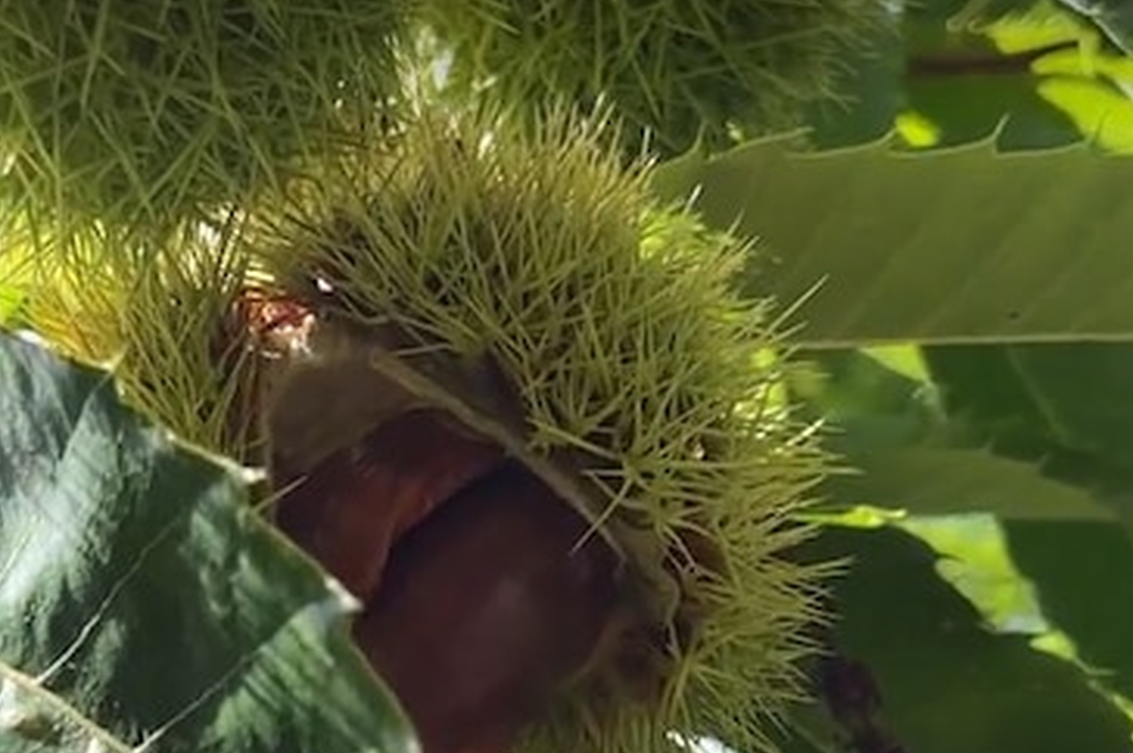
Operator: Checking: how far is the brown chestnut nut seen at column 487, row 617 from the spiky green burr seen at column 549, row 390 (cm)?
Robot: 2.2 centimetres or so.
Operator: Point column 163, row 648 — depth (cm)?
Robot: Point column 163, row 648 sits about 26.4 centimetres away.
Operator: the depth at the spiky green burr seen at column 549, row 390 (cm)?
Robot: That's 32.3 centimetres.
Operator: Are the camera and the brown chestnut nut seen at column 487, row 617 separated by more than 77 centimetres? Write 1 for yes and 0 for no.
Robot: 0
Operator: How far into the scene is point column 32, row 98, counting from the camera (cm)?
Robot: It's roughly 31.3 centimetres from the lens.
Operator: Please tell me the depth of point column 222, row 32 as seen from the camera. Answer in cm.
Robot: Close to 31.0 centimetres.
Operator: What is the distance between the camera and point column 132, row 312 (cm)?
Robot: 32.5 centimetres or so.
